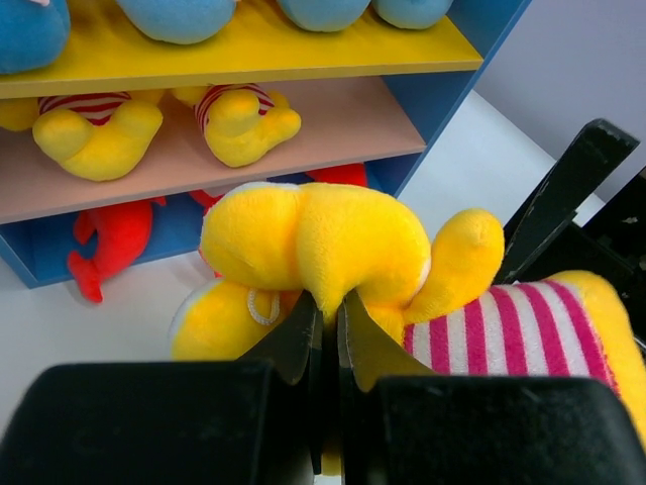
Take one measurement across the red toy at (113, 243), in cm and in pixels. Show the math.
Actual span ≈ 8.9 cm
Edge pixels: (73, 225), (140, 255)
Apparent span = √((140 − 73)² + (255 − 225)²) = 73 px
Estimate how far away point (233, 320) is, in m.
0.135
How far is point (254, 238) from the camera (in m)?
0.128
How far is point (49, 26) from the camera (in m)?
0.234
